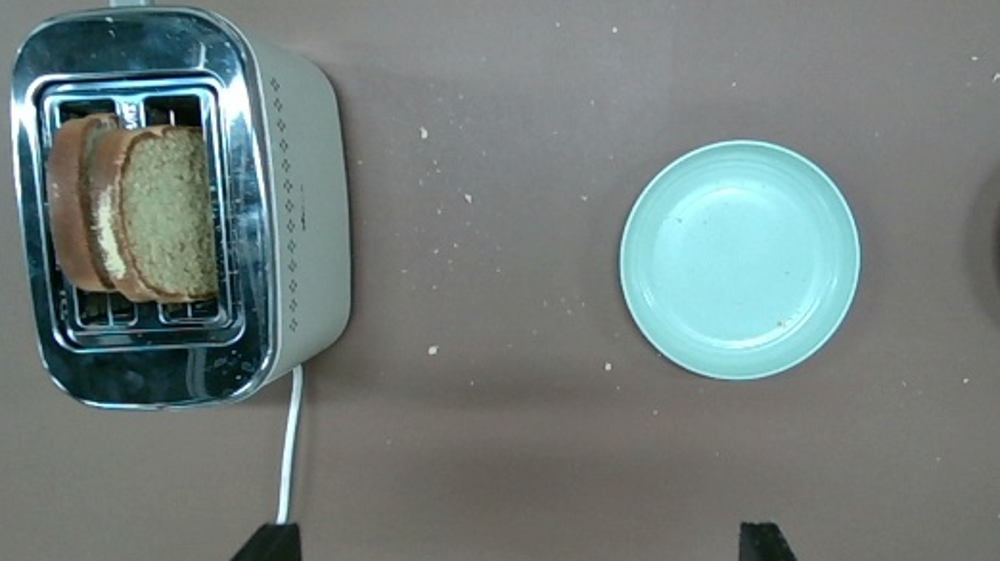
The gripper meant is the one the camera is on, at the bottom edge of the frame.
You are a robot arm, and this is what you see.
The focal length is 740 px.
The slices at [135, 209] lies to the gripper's left.
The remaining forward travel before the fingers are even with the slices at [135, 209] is 259 mm.
